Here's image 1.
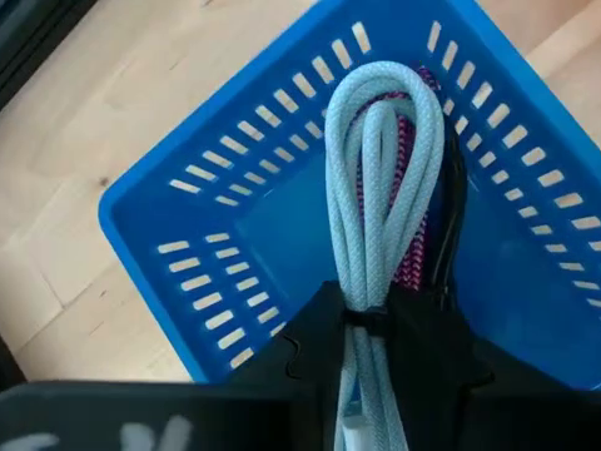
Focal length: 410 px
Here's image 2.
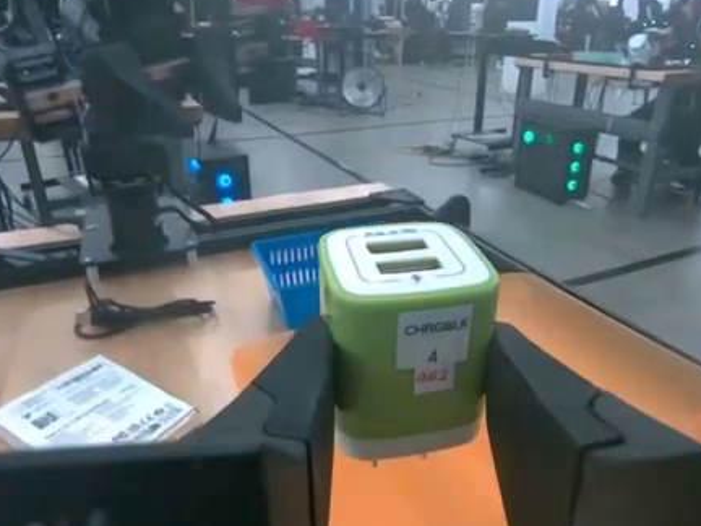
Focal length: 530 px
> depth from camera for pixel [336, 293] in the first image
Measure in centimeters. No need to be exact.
10
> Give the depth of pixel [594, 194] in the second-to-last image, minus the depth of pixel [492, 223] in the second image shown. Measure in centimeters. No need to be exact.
-297
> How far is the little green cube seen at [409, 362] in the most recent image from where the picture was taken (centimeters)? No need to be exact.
10
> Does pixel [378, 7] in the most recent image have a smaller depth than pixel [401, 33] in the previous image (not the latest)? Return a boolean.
false
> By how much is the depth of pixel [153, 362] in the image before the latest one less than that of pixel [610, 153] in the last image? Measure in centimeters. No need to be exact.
343
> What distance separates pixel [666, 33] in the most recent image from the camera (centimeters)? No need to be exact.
303
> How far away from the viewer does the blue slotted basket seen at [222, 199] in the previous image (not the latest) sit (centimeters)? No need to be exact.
15
